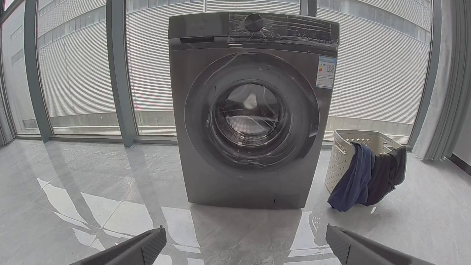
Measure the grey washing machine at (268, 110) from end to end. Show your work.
Actual size ≈ 58.1 cm
Edge pixels: (173, 108), (328, 112)
Apparent size = √((328 − 173)² + (112 − 108)²) = 155 px
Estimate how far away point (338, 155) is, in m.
0.835
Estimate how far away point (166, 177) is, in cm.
104.6
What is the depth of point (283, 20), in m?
0.473
